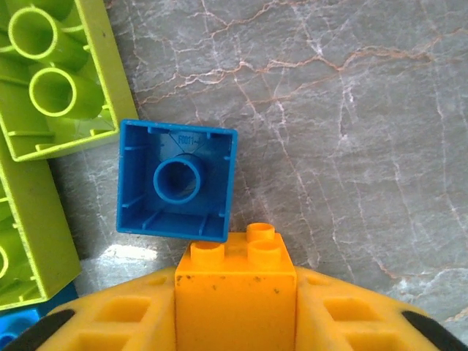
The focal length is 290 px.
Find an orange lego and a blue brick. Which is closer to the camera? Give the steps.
Orange lego: pixel (236, 284), depth ≈ 7.2 cm
Blue brick: pixel (176, 172), depth ≈ 9.6 cm
Compare the depths: 7.2 < 9.6
Closer to the camera: orange lego
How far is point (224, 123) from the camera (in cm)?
10.0
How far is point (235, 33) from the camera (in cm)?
9.6
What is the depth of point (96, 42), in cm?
7.7
